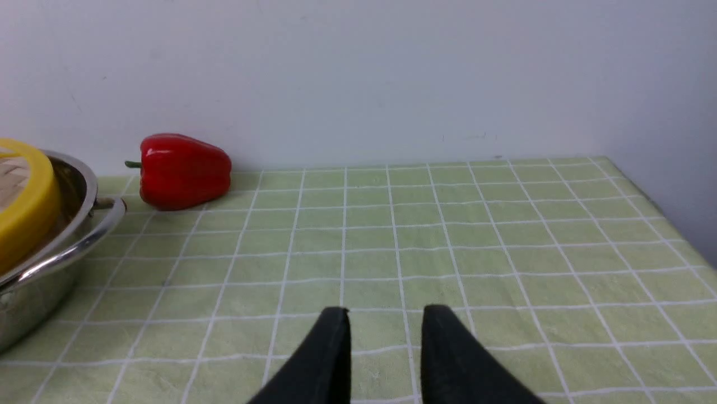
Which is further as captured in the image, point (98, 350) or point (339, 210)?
point (339, 210)

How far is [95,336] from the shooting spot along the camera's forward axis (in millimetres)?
373

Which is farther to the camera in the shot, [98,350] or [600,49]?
[600,49]

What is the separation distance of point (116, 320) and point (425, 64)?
0.38m

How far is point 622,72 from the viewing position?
55.3cm

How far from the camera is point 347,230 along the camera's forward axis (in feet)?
1.59

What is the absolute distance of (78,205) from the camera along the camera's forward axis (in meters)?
0.41

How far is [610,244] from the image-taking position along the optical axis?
0.45m

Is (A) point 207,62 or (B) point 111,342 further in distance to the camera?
(A) point 207,62

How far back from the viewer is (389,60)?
1.759 feet

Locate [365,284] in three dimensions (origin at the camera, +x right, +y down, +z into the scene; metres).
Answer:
(-0.003, 0.060, 0.415)

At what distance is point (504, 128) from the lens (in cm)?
58.9

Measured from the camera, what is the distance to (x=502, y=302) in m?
0.39

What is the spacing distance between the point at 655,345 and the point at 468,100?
0.32m

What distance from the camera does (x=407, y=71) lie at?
1.784 feet

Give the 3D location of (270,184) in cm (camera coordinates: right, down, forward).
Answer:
(-11.1, -3.0, 57.2)

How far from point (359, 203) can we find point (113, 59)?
11.49 inches

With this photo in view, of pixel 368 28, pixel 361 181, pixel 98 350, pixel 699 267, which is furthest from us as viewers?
pixel 361 181

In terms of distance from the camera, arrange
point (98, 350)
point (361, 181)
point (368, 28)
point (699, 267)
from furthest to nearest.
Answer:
point (361, 181)
point (368, 28)
point (699, 267)
point (98, 350)

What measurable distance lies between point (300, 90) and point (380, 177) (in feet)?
0.42

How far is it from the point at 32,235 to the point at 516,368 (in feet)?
1.13

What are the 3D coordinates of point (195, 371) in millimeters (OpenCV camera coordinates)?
(-116, 107, 342)

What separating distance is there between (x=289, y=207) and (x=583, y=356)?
0.31 meters
